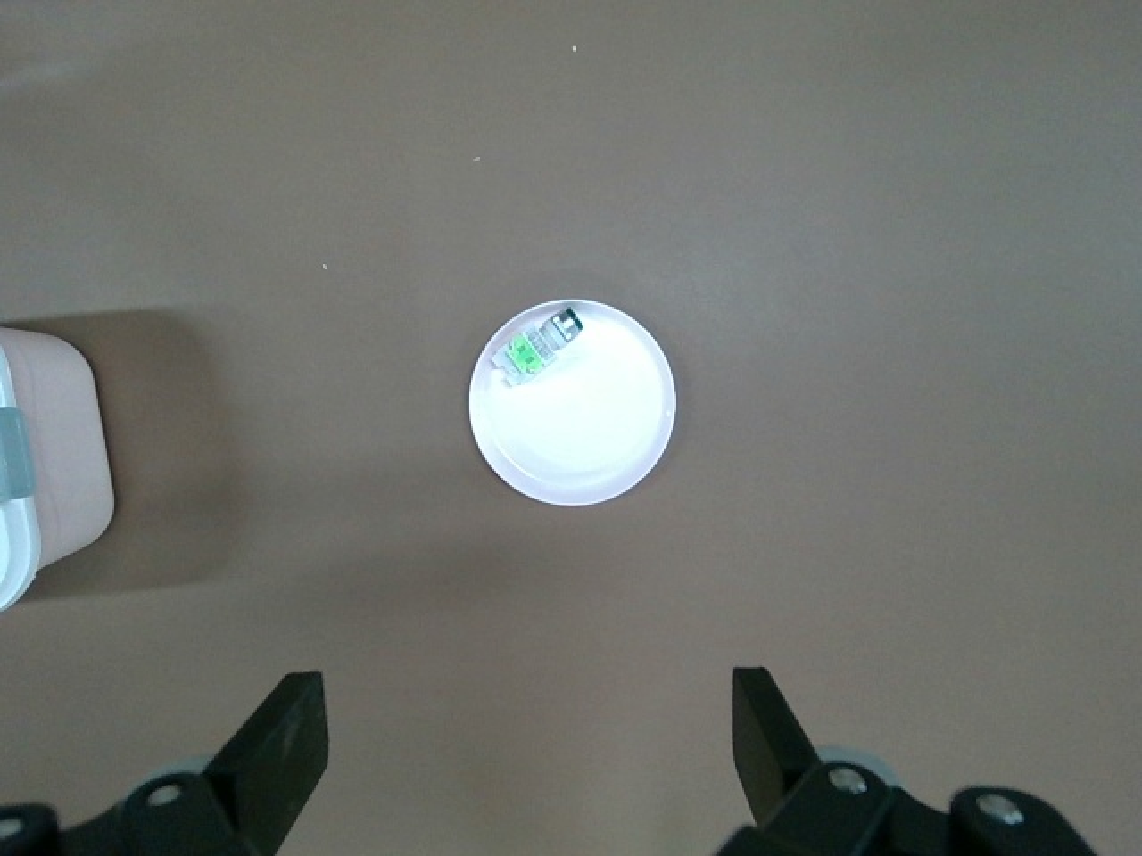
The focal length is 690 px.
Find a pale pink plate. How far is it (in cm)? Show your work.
Pixel: (596, 437)
Endpoints: (468, 403), (675, 403)
Size in pixels = 675 − 468 = 207 px
True size ≈ 18.7 cm
Distance = focal length × true size ÷ size in pixels = 690 × 18.7 ÷ 207 = 62.3 cm
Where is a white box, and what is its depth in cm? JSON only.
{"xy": [36, 464], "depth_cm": 51.6}
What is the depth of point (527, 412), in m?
0.63
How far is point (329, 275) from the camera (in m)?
0.62
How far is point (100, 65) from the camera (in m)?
0.60
